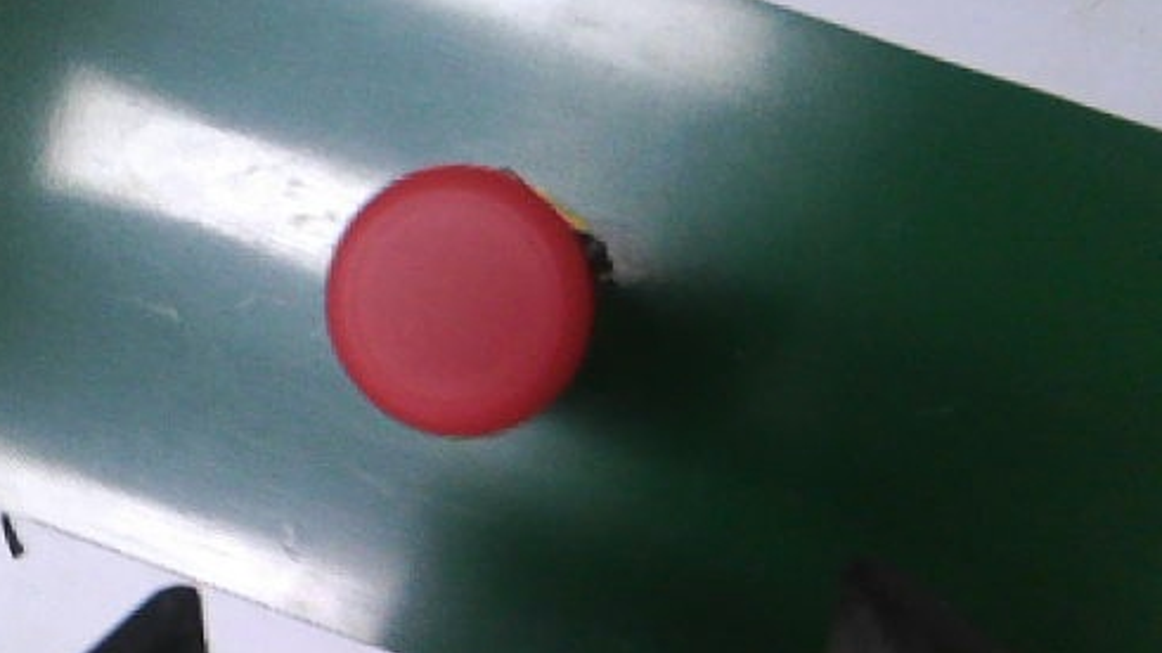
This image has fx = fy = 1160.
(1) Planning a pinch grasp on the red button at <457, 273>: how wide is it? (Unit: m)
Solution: ~0.030 m.
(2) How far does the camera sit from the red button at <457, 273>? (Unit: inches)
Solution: ~5.0 in.
